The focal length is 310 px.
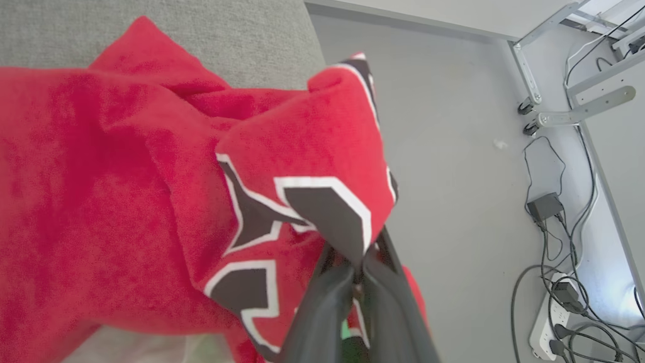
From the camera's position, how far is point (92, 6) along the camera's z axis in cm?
20.2

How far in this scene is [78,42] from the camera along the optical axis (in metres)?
0.190

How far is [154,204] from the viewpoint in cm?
13.2

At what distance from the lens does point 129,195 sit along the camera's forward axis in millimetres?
131

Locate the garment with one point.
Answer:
(106,197)

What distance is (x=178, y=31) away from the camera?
218 millimetres

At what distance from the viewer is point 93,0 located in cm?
20.4

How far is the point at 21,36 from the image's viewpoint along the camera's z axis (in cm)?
17.7

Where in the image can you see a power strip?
(542, 323)

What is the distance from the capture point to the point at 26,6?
0.604 ft

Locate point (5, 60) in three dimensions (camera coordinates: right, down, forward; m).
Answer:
(-0.170, -0.065, 0.170)
